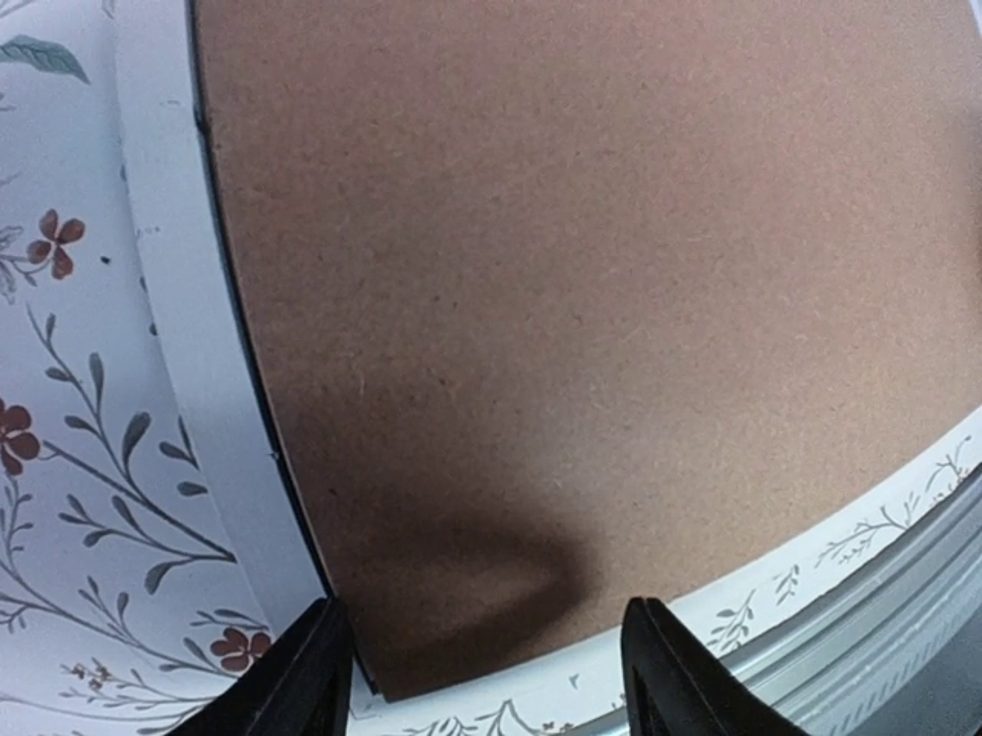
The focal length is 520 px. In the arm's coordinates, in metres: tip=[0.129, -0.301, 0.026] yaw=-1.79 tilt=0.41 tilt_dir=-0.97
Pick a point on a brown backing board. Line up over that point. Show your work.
Brown backing board: at (608, 279)
Where the gripper would land: (479, 607)
Offset right in the picture ≈ 0.026 m
Offset up in the picture ≈ 0.066 m
Picture right, in the arm's axes = (cos(yaw), sin(yaw)) = (cos(-1.79), sin(-1.79)) = (-0.217, -0.976)
Picture up, in the arm's axes = (-sin(yaw), cos(yaw)) = (0.976, -0.217)
Move = offset right × picture right + offset up × picture up = 0.026 × (-0.217, -0.976) + 0.066 × (0.976, -0.217) = (0.059, -0.040) m
Goal = tip + move = (0.129, -0.301) + (0.059, -0.040) = (0.188, -0.341) m
Length of the move = √(0.059² + (-0.040)²) = 0.071 m
Lined up already (within 0.02 m)? 0.071 ≥ 0.02, so no
